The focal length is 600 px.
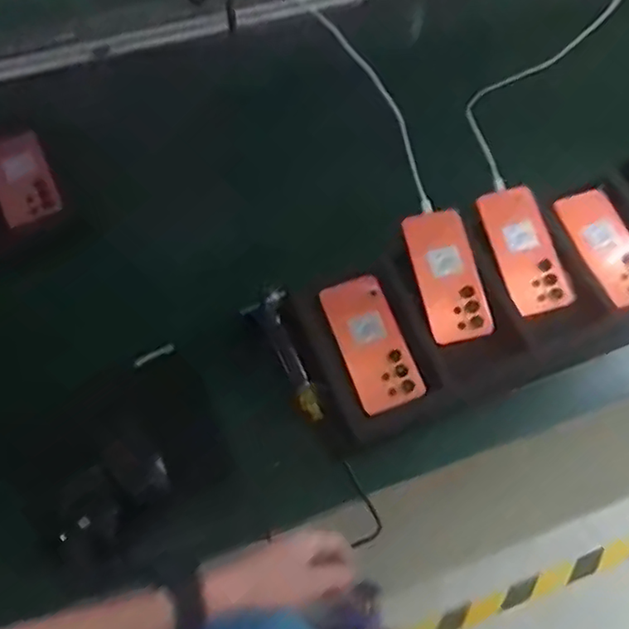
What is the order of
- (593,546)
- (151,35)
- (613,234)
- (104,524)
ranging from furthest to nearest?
(593,546)
(151,35)
(613,234)
(104,524)

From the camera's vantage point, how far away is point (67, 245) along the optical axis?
82.3 centimetres

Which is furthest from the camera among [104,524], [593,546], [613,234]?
[593,546]

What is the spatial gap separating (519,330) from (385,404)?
18.9cm

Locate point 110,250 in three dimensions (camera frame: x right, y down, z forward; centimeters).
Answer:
(-27.3, -8.6, 82.7)

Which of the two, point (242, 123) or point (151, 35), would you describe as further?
point (151, 35)

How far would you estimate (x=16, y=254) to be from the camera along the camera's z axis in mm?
807

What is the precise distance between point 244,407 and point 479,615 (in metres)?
0.860

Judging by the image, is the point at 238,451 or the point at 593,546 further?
the point at 593,546

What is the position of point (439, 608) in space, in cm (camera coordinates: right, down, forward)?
(28.0, 65.5, 132.8)

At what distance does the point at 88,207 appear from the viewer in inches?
31.76

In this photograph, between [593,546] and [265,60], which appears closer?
[265,60]

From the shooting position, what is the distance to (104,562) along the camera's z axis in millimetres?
673

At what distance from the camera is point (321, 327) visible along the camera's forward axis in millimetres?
735

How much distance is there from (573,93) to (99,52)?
30.29 inches

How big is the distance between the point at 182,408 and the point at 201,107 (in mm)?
378

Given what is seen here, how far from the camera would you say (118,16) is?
3.220ft

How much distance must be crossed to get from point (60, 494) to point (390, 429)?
1.244ft

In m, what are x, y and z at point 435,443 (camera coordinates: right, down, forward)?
(0.142, 0.151, 0.696)

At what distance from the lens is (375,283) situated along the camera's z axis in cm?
73.1

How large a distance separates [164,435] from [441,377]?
0.335m

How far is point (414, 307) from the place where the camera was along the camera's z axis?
2.379 ft

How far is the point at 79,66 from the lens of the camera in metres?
0.992
